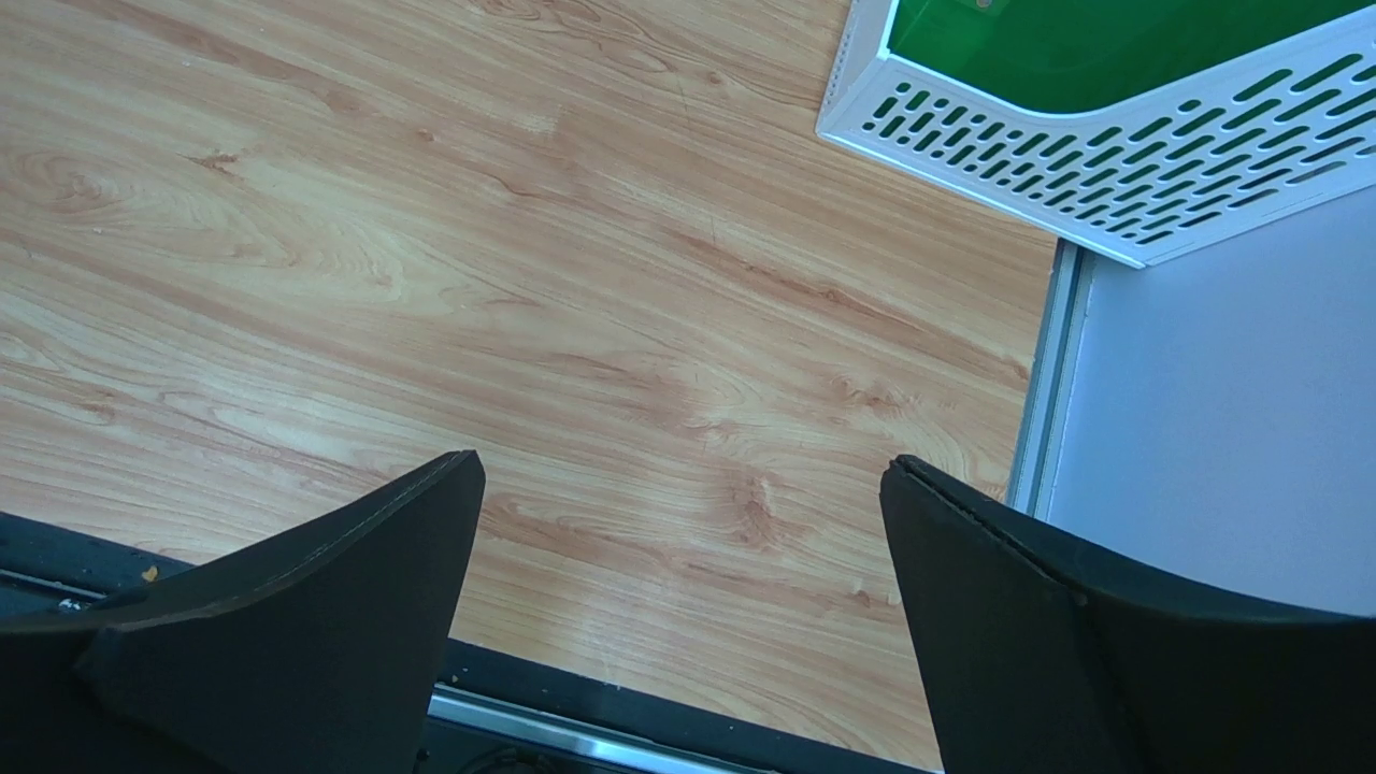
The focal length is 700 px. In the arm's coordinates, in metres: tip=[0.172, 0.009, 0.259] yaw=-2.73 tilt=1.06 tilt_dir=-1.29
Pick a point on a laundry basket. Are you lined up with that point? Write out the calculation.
Laundry basket: at (1154, 146)
Where the gripper would land if it went straight down: (583, 486)
Offset right in the image ≈ 0.294 m
Offset up in the image ≈ 0.179 m
Image right, in the arm's axes = (cos(yaw), sin(yaw)) = (cos(-2.73), sin(-2.73)) = (-0.916, -0.400)
Image up, in the arm's axes = (-sin(yaw), cos(yaw)) = (0.400, -0.916)
Move = offset right * image right + offset up * image up = 0.294 * (-0.916, -0.400) + 0.179 * (0.400, -0.916) = (-0.198, -0.282) m
New position = tip + move = (0.172, 0.009) + (-0.198, -0.282) = (-0.026, -0.273) m
Length of the move = sqrt((-0.198)^2 + (-0.282)^2) = 0.345 m
Lined up (within 0.02 m)? 0.345 >= 0.02, so no
